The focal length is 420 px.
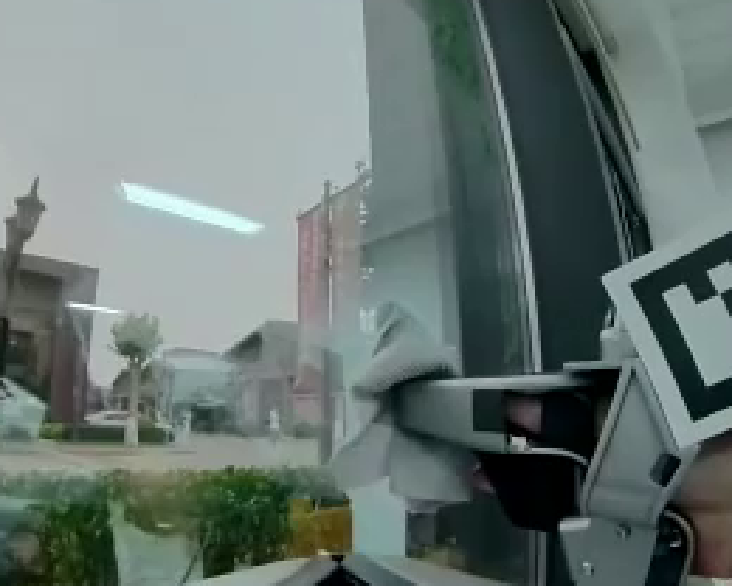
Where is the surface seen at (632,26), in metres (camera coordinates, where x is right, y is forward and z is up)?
(0.993, 1.367, 1.012)

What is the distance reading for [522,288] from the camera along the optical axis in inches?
22.06

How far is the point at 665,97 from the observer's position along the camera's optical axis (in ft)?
4.263

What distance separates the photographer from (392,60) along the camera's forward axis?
787 mm

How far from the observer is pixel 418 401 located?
191mm

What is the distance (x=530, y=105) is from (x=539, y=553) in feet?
2.056

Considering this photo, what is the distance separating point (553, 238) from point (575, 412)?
0.452 meters

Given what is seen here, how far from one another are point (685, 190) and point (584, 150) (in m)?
0.998

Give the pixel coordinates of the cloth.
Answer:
[387, 381]

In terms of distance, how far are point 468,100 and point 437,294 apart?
332mm

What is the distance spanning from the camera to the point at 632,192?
45.08 inches

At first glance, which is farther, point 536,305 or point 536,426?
point 536,305

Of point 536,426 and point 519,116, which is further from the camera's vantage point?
point 519,116

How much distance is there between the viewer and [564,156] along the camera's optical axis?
1.867 feet

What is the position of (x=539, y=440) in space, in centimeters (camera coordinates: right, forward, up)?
(6.8, 15.2, -5.5)

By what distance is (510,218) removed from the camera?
592mm

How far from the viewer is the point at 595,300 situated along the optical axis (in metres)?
0.502
